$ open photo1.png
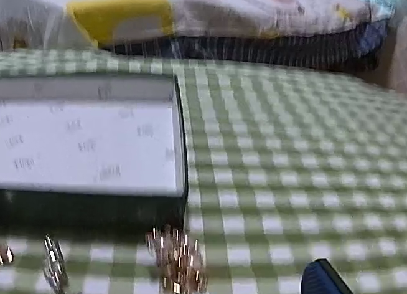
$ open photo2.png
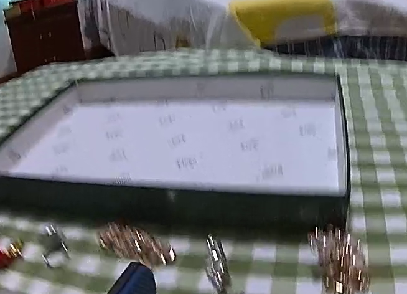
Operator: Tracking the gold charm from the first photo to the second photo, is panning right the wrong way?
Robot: No.
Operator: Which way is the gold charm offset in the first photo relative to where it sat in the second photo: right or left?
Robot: Left.
